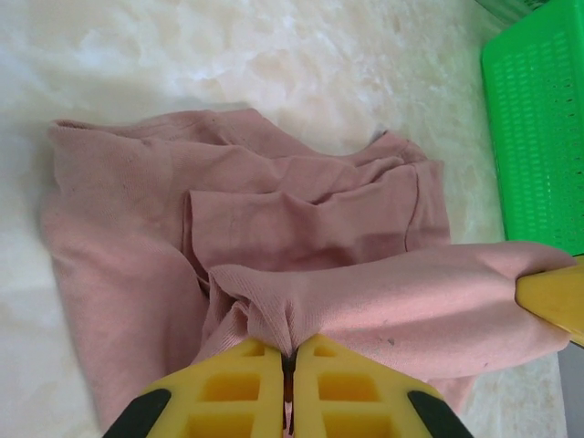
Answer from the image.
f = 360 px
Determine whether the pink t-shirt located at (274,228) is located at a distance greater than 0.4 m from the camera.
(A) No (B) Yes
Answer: A
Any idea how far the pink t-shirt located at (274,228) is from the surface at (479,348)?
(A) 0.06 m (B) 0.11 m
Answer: B
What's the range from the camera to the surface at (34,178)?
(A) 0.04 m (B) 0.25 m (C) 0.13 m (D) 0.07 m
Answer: C
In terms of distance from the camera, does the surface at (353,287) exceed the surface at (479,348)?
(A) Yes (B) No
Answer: B
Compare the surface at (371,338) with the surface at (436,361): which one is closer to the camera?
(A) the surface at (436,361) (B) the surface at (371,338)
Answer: B
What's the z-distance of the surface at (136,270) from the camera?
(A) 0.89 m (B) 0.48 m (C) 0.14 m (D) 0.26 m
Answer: C
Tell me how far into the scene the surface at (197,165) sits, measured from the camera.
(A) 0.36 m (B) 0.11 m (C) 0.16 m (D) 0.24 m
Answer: C
